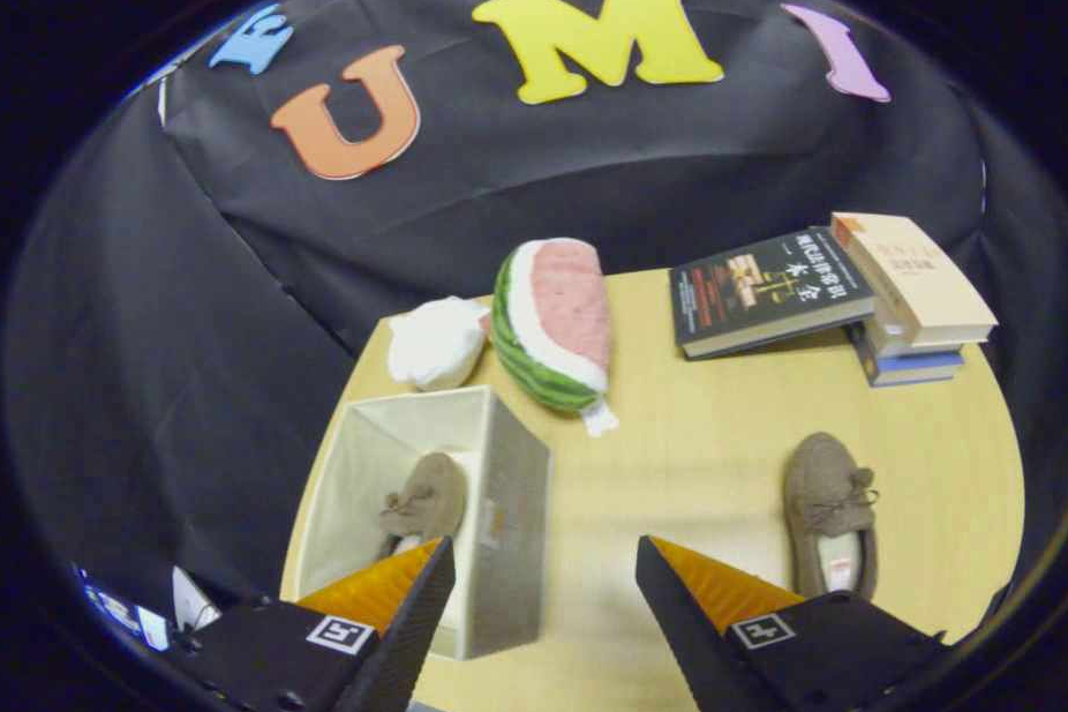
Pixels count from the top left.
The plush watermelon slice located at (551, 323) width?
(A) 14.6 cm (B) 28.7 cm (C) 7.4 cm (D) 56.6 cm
(A) 14.6 cm

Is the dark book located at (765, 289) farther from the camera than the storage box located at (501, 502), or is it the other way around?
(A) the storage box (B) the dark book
(B) the dark book

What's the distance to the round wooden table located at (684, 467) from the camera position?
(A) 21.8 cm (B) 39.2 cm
(B) 39.2 cm

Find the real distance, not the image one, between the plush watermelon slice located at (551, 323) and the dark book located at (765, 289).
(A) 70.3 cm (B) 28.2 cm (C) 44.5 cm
(B) 28.2 cm

